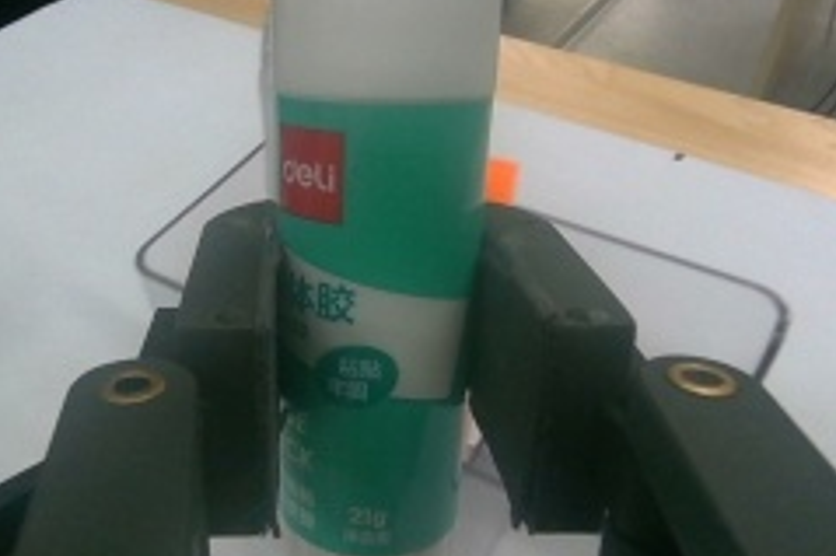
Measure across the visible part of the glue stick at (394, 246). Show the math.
Actual size ≈ 2.3 cm
Edge pixels: (285, 246), (477, 246)
Size in the image = 477 - 285 = 192 px
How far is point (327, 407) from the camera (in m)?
0.10
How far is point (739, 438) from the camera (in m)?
0.06
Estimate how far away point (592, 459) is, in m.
0.07
